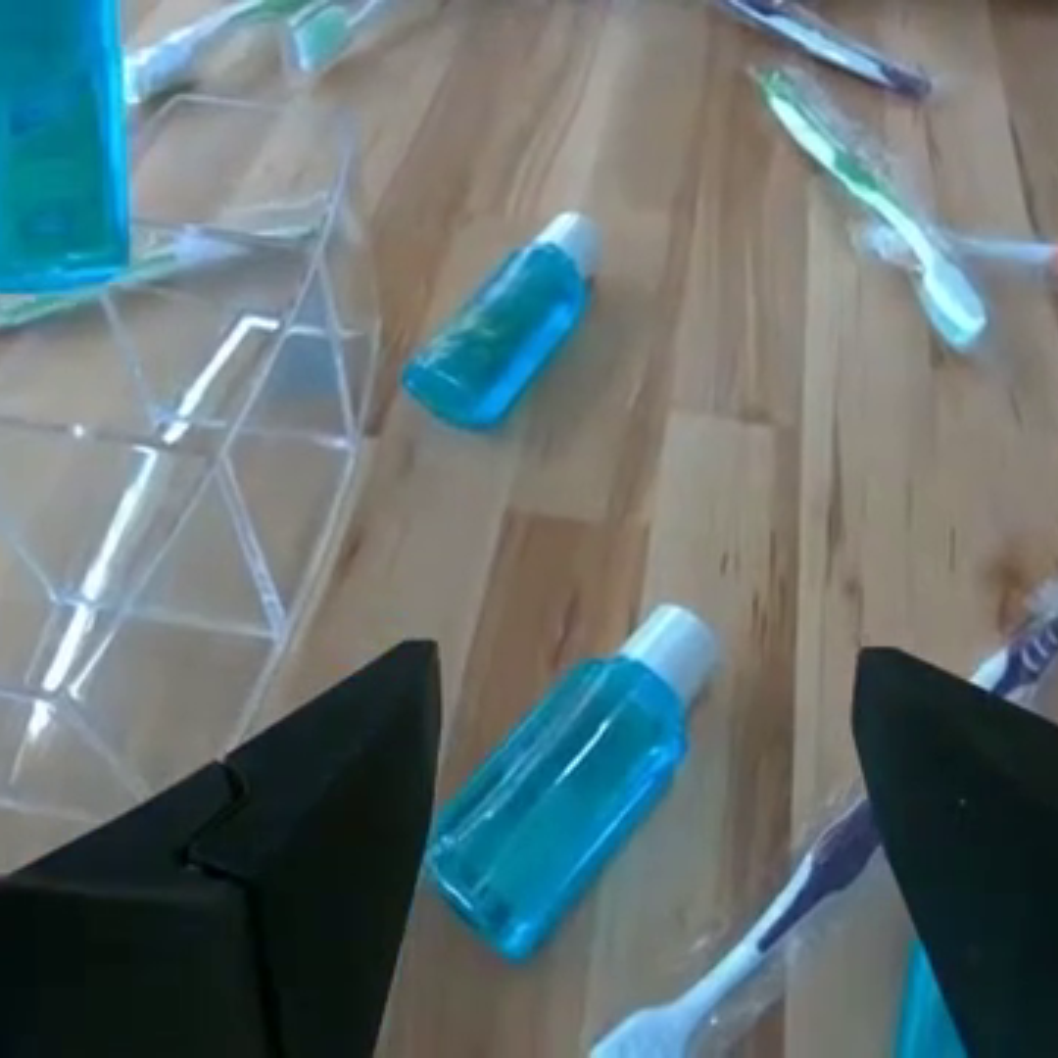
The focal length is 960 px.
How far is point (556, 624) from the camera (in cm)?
27.2
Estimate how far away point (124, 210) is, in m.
0.20
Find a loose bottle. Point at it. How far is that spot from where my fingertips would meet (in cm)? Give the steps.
Where the fingertips would meet: pixel (650, 705), depth: about 11.0 cm
Loose bottle: pixel (562, 771), depth: about 22.9 cm
Ahead = object depth - fingertip depth = 22.9 - 11.0 = 11.9 cm
Right of the fingertips: about -1.0 cm
Down from the fingertips: about 3.7 cm
Straight-line distance = sqrt(ahead^2 + right^2 + down^2) = sqrt(11.9^2 + (-1.0)^2 + 3.7^2) = 12.5 cm
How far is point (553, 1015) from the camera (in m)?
0.21
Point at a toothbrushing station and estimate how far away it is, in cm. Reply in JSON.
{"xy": [101, 545], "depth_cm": 28.1}
